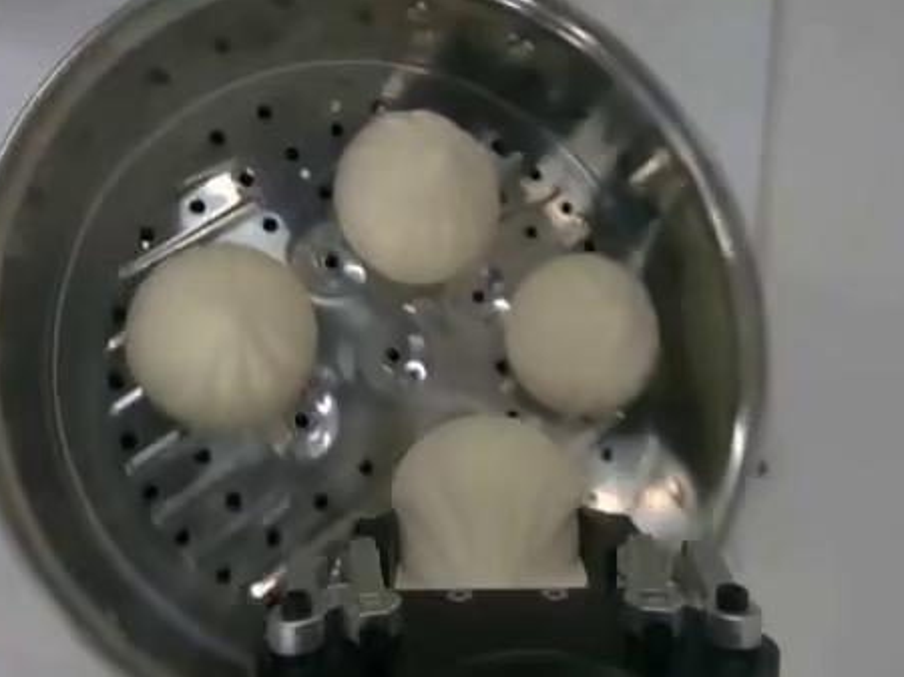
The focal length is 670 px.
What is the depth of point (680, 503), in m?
0.29
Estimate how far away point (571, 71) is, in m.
0.29
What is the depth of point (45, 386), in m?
0.25
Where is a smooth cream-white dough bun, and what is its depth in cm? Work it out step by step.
Position in the image: (418, 181)
Endpoints: (416, 111), (416, 284)
Size in pixels = 284 - 111 = 173 px
True size: about 7.2 cm
Distance from the camera = focal length * true size / size in pixels = 670 * 7.2 / 173 = 27.9 cm
